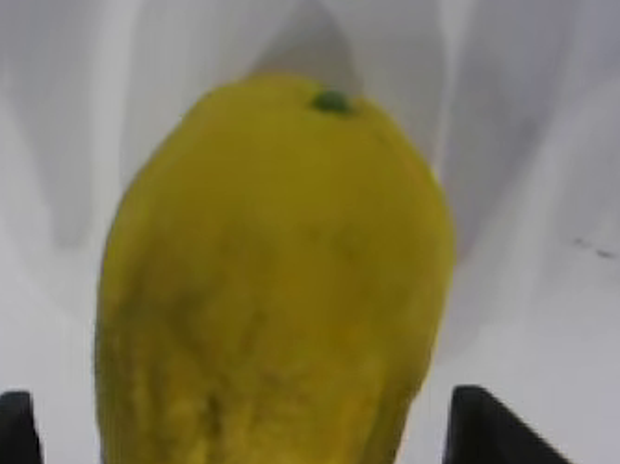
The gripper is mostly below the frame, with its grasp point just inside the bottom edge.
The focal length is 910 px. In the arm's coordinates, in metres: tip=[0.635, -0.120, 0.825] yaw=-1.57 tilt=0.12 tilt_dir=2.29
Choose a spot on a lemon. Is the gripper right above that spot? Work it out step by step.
Lemon: at (268, 323)
Going straight down, the gripper lands at: (236, 452)
Offset right in the picture ≈ 0.004 m
Offset up in the picture ≈ 0.028 m
Picture right, in the arm's axes = (cos(yaw), sin(yaw)) = (cos(-1.57), sin(-1.57)) = (0.001, -1.000)
Picture up, in the arm's axes = (-sin(yaw), cos(yaw)) = (1.000, 0.001)
Move = offset right × picture right + offset up × picture up = 0.004 × (0.001, -1.000) + 0.028 × (1.000, 0.001) = (0.028, -0.004) m
New position = tip + move = (0.635, -0.120) + (0.028, -0.004) = (0.663, -0.124) m
Length of the move = √(0.028² + (-0.004)²) = 0.028 m
Lined up (within 0.02 m)? 0.028 ≥ 0.02, so no
